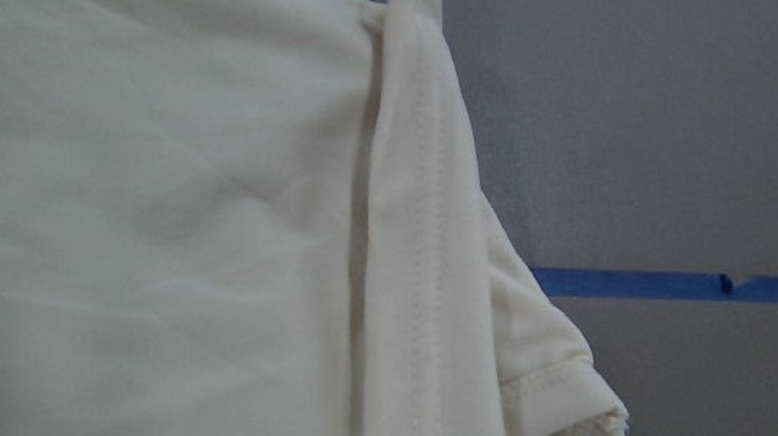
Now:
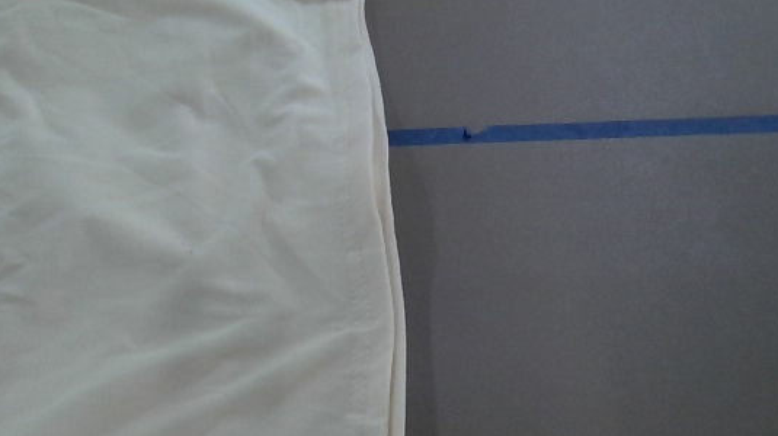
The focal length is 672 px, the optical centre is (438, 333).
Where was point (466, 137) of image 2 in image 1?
[725, 291]
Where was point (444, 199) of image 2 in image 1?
[721, 394]
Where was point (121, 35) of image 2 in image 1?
[134, 55]
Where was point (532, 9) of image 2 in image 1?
[768, 106]
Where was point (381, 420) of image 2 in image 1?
out of view
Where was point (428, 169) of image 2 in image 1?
[687, 341]
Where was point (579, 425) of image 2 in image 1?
out of view
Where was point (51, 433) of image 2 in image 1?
out of view
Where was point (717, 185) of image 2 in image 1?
out of view
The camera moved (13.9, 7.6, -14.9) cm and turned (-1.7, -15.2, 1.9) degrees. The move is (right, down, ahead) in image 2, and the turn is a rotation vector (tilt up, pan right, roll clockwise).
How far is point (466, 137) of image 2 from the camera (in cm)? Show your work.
Same point in image 1: (725, 291)
Lens distortion: small
Corrected for the turn = (725, 291) rotated by (1.7, 15.2, -1.9) degrees = (968, 247)
Disparity in x = 968 - 466 = 502 px
Pixels from centre = 968 - 438 = 530 px
Depth = (focal length * move right - pixels from centre * move ahead) / disparity = (672 * 13.9 - 530 * (-14.9)) / 502 = (9340.8 - (-7897)) / 502 = 17237.8 / 502 = 34.3 cm
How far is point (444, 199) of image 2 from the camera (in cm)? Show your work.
Same point in image 1: (721, 394)
Lens distortion: small
Corrected for the turn = (721, 394) rotated by (1.7, 15.2, -1.9) degrees = (965, 368)
Disparity in x = 965 - 444 = 521 px
Pixels from centre = 965 - 438 = 527 px
Depth = (focal length * move right - pixels from centre * move ahead) / disparity = (672 * 13.9 - 527 * (-14.9)) / 521 = (9340.8 - (-7852.3)) / 521 = 17193.1 / 521 = 33.0 cm
